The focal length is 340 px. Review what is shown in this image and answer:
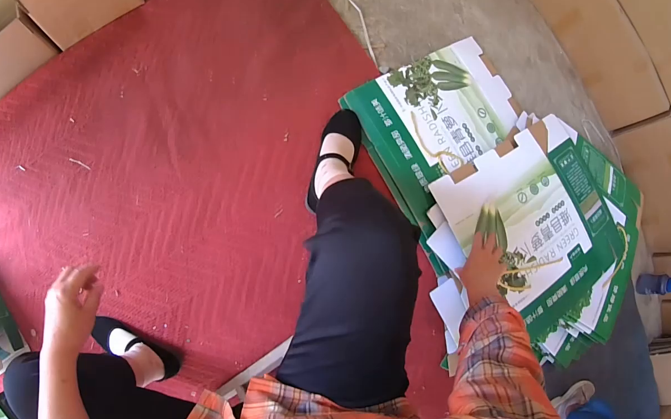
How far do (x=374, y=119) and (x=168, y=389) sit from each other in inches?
32.17

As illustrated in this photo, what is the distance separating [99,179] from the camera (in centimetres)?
66.3

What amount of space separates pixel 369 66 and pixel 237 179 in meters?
0.416

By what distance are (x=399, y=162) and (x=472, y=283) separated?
0.318m

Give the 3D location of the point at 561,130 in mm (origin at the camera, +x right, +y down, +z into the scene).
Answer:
(639, -190, 787)

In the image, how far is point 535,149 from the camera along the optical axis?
2.540 feet

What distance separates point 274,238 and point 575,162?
0.816 m

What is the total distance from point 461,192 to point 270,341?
540 mm

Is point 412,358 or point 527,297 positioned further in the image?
point 412,358

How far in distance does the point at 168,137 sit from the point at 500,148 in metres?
0.792

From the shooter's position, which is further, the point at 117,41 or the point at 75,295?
the point at 117,41

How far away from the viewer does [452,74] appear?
2.654 ft

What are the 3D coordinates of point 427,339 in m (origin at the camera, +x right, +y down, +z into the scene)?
(0.230, 0.326, 0.785)

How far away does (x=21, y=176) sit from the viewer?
0.601 meters

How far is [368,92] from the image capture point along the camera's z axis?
76.8cm

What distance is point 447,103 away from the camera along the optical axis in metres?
0.795

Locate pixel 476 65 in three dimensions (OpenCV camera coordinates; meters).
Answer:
(0.402, -0.381, 0.832)

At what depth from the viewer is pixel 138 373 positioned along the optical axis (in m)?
0.515

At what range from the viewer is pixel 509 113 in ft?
2.723

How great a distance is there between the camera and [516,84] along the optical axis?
34.79 inches

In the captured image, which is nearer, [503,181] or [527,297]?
[527,297]
